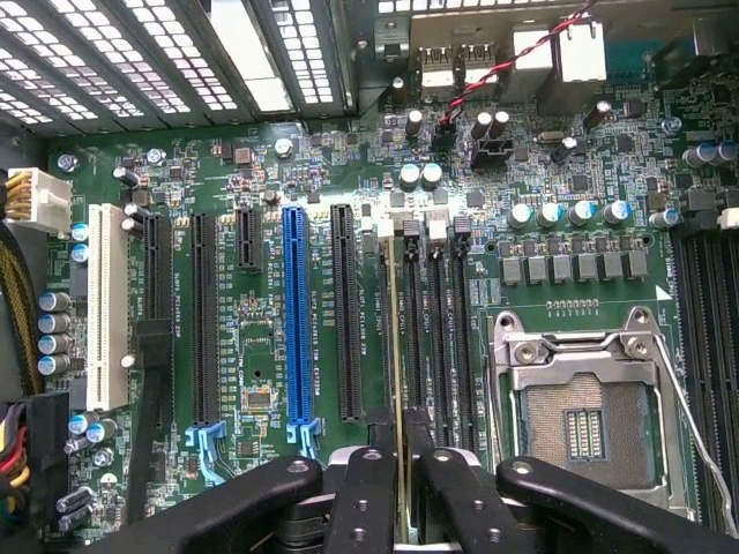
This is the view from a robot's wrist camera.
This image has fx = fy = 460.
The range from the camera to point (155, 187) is 0.21m.
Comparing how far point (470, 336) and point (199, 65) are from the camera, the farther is point (470, 336).
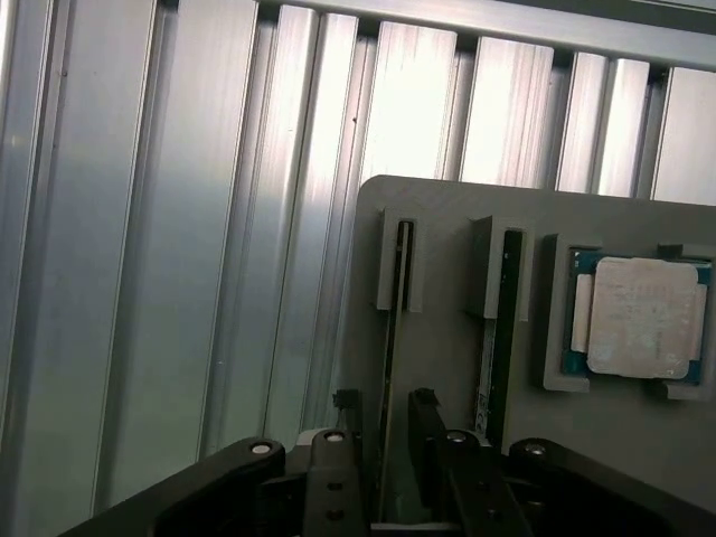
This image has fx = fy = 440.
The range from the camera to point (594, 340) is 0.16m.
